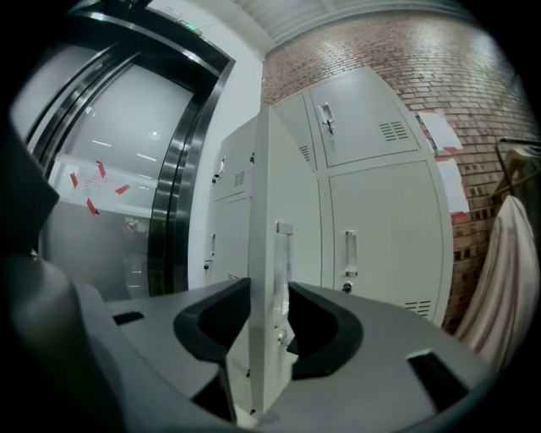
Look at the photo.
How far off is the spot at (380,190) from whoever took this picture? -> approx. 0.239m
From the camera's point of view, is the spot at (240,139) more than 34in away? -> no
